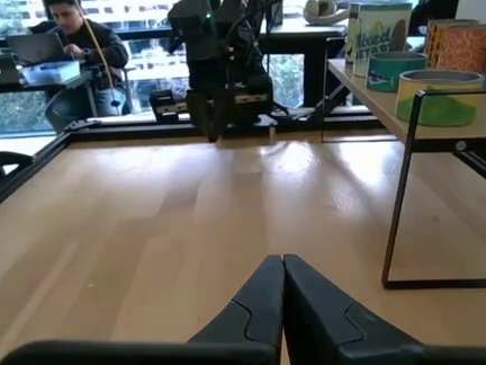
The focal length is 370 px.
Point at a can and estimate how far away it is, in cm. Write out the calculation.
Pixel: (378, 27)
Endpoints: (359, 37), (405, 41)
Apparent size = √((405 - 359)² + (41 - 37)²) = 46 px
Real size ≈ 5.7 cm
Depth = focal length · real size / apparent size = 370 · 5.7 / 46 = 45.8 cm
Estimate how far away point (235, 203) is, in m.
0.507
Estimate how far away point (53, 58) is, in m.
2.245
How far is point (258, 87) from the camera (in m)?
0.548
